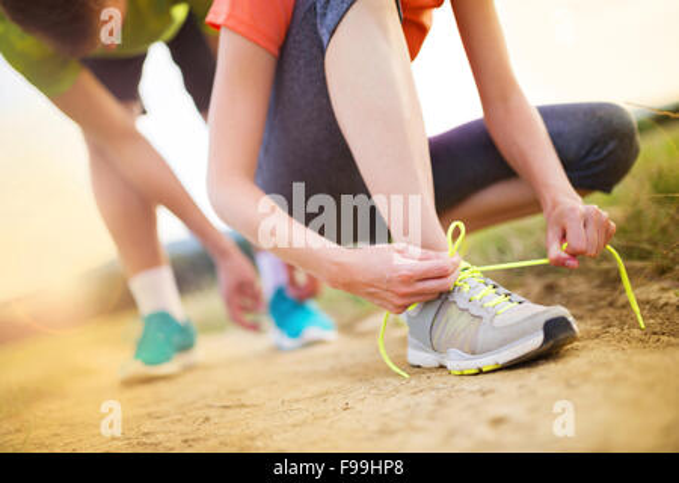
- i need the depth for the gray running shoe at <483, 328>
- 84 centimeters
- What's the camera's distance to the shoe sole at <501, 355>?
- 83 centimeters
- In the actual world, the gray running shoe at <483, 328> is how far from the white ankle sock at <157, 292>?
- 78 centimeters
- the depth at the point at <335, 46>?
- 88 centimeters
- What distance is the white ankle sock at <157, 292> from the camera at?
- 140 centimeters
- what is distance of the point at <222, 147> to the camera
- 90 centimeters
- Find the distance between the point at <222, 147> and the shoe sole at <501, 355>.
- 43 centimeters
